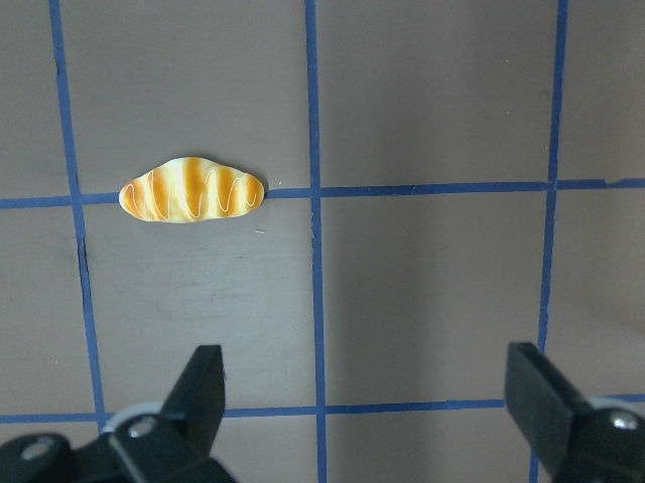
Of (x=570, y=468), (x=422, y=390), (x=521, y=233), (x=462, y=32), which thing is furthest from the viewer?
(x=422, y=390)

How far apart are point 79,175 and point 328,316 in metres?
0.285

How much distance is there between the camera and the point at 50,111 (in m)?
0.450

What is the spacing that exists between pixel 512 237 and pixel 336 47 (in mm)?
257

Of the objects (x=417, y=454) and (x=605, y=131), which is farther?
(x=417, y=454)

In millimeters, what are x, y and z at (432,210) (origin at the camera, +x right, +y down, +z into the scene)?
(103, -29, 474)

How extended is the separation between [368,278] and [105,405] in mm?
316

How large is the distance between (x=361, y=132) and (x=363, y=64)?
63 mm

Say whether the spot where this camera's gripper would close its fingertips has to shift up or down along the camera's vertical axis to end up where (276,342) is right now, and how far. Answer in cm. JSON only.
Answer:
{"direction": "down", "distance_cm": 7.0}

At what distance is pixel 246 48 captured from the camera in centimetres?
44.2

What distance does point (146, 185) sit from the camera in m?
0.445

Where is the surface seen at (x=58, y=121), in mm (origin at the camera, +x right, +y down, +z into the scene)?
(-261, -114, 452)

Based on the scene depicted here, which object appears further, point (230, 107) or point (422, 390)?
point (422, 390)

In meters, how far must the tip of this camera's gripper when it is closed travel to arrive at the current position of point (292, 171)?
0.327

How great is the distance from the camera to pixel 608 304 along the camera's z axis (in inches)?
19.51

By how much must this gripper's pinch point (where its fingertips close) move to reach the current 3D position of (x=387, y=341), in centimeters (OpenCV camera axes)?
(4.9, 6.9, 34.0)

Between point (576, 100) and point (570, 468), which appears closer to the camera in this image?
point (570, 468)

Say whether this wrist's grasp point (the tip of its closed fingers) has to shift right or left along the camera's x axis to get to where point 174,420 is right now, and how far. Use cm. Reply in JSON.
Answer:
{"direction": "left", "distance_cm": 4.7}

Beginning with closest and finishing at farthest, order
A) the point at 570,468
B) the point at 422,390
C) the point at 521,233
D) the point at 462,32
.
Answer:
the point at 570,468
the point at 462,32
the point at 521,233
the point at 422,390

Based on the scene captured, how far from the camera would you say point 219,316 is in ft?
1.612

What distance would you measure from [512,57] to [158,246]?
392 mm

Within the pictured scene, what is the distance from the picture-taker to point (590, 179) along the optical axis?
470mm

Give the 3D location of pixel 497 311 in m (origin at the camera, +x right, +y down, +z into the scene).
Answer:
(0.175, 0.075, 0.495)

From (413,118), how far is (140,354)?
372mm

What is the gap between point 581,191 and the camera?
1.551 ft

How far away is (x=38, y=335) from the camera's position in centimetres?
49.2

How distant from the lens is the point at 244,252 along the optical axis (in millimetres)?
479
